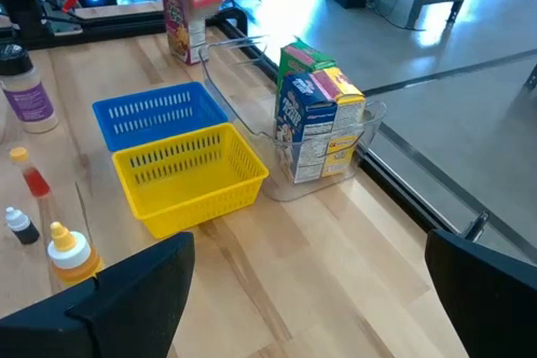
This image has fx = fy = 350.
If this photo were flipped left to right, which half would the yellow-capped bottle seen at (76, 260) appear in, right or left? right
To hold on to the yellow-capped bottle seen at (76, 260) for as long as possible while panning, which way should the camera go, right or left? left
